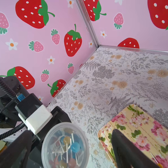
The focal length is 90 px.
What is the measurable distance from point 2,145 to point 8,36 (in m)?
0.80

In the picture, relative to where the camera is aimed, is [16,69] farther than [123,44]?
No

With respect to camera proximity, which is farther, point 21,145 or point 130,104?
point 130,104

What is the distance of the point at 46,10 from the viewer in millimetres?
562

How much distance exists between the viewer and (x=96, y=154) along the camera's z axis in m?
0.42

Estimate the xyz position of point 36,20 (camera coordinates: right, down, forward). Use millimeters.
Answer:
(-297, -370, 544)

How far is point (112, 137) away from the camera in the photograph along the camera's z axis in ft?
0.33

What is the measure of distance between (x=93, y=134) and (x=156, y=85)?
35.6 cm

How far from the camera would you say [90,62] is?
0.79m

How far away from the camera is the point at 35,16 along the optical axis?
535 millimetres

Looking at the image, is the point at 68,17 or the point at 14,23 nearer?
the point at 14,23

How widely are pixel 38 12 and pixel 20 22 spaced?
0.13m

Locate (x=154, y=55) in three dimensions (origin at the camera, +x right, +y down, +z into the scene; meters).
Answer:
(0.377, -0.147, 0.572)

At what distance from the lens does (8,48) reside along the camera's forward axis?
49.9 centimetres

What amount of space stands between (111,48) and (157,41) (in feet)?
0.90

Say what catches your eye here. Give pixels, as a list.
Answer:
- jar (64, 145)

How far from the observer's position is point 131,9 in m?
0.52

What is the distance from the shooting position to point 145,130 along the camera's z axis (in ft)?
1.30
